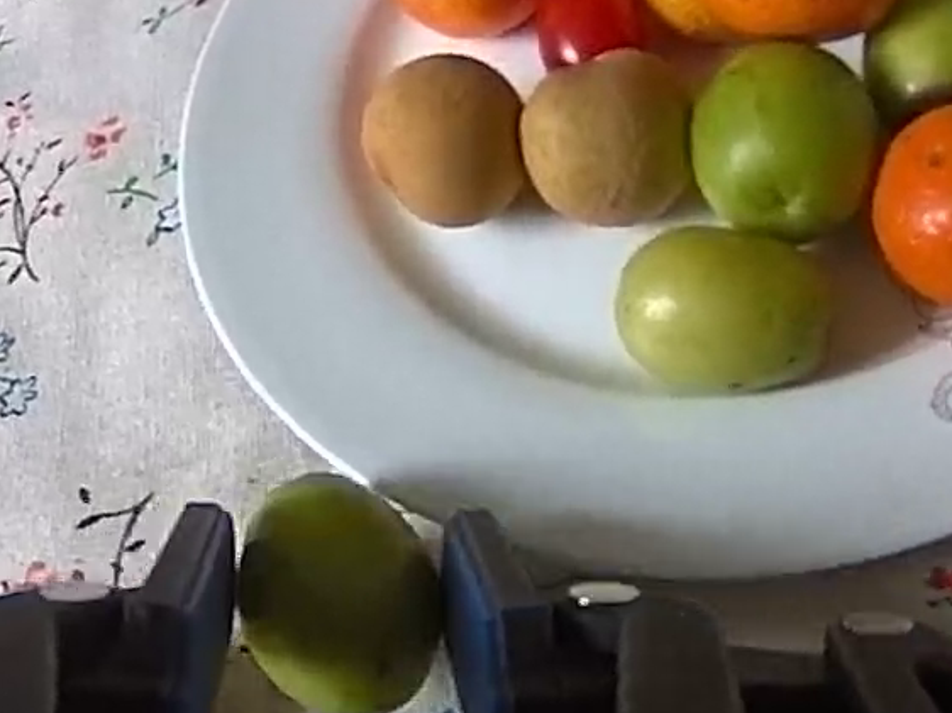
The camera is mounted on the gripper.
[request] After exchanging the two side halves of this picture, would the left half contain the green round fruit at (710,305)?
[reply] yes
[request] If the green round fruit at (710,305)'s image x-coordinate (increasing rightward) were mistakenly reported using the brown kiwi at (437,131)'s, would the value be too large or too small?
[reply] too small
